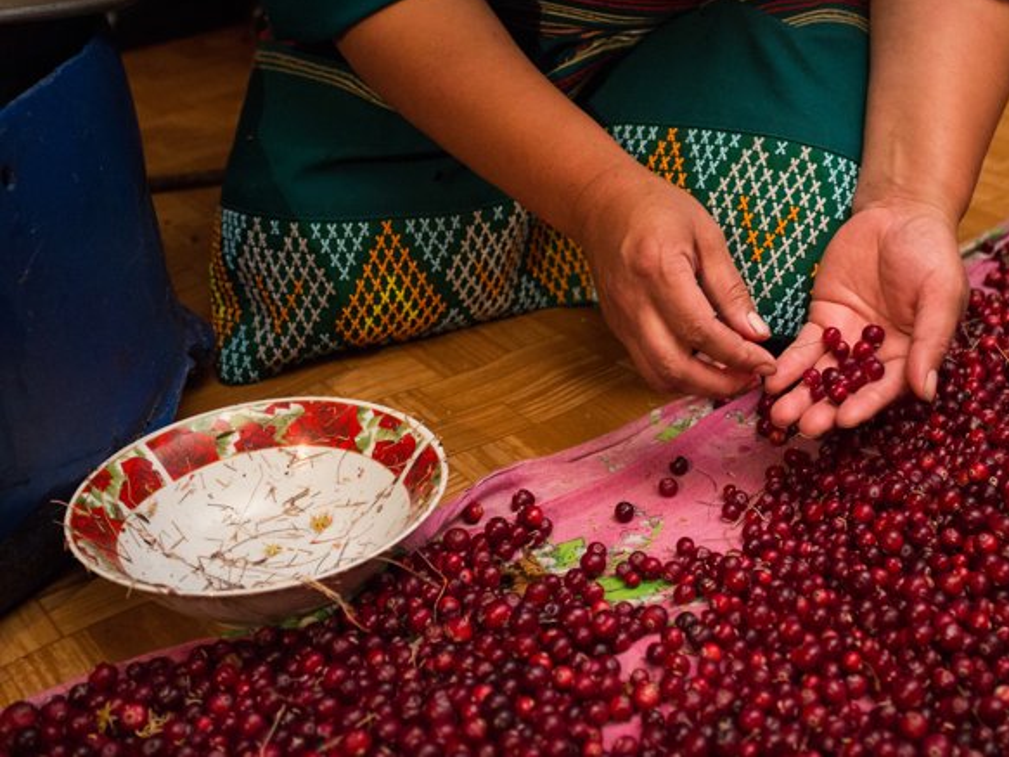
The true length of the bowl with red floral pattern at (x=258, y=508), not its pixel size, is 225 millimeters.
From the viewpoint of this photo, the bowl with red floral pattern at (x=258, y=508) is 1065 millimeters away.
